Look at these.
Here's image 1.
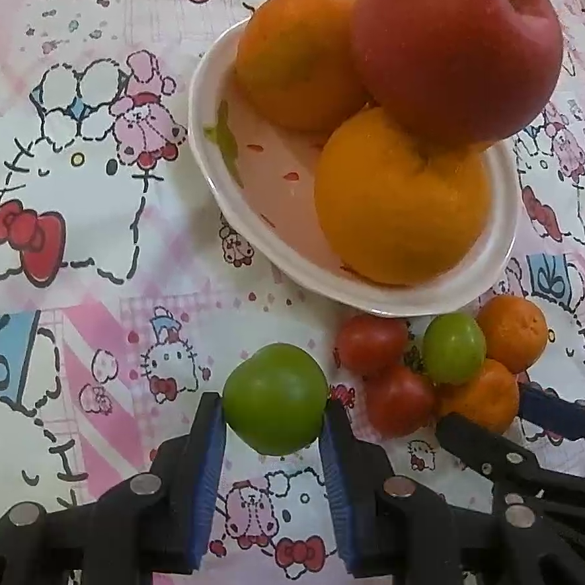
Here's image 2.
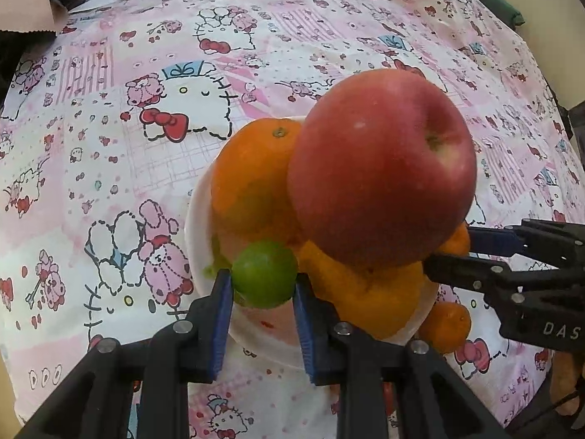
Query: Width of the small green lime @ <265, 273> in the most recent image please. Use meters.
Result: 0.029 m
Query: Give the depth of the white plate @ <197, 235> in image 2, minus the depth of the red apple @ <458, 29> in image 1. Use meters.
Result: 0.074 m
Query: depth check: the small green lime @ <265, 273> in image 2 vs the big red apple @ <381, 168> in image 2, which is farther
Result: the small green lime
